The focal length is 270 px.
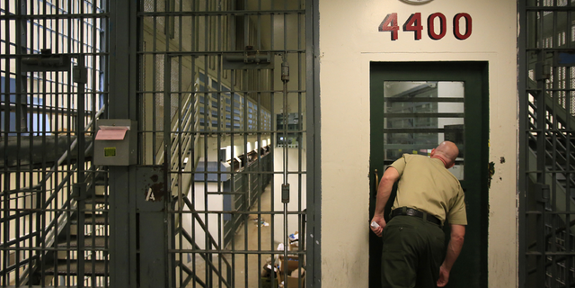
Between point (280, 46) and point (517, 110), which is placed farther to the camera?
point (280, 46)

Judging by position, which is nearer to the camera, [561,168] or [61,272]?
[561,168]

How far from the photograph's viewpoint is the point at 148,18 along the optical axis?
3.30 meters

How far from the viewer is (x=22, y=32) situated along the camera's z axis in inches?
97.3

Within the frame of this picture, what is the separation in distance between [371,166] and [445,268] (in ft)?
3.34

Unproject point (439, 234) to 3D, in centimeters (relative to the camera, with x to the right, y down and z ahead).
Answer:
(118, 70, 208)

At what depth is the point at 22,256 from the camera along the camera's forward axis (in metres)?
4.07

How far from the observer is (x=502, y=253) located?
227 centimetres

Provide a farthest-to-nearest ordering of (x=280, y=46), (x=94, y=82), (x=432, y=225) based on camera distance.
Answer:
(x=280, y=46), (x=94, y=82), (x=432, y=225)

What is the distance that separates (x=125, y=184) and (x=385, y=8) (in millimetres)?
2669

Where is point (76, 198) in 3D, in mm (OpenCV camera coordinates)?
(-1802, 465, 2295)

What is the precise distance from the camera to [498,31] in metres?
2.24

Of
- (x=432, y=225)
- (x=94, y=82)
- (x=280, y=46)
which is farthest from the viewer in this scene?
(x=280, y=46)

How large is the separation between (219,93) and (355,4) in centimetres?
136

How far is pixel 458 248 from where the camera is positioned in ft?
7.10

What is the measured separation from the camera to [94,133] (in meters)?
2.31

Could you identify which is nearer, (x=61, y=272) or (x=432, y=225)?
(x=432, y=225)

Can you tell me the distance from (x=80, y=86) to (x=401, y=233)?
9.67 ft

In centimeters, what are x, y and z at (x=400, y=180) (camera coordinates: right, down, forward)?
(94, 30, 224)

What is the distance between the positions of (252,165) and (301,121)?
476 cm

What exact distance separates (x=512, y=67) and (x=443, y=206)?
51.5 inches

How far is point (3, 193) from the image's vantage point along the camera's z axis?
2.32 meters

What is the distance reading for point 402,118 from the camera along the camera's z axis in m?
2.40
